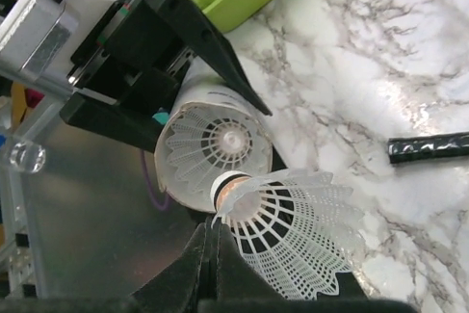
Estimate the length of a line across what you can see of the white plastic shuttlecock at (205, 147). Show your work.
Actual size ≈ 5.6 cm
Edge pixels: (168, 162), (259, 126)
Apparent size = √((259 - 168)² + (162 - 126)²) = 98 px
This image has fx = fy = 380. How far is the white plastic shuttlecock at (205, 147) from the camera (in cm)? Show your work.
Distance = focal length · actual size / apparent size = 380 · 5.6 / 98 = 21.7 cm
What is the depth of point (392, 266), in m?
0.39
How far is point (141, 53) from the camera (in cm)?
25.8
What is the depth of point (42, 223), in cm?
77.1
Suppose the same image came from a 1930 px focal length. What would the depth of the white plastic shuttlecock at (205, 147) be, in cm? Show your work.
Distance = focal length · actual size / apparent size = 1930 · 5.6 / 98 = 110.3 cm
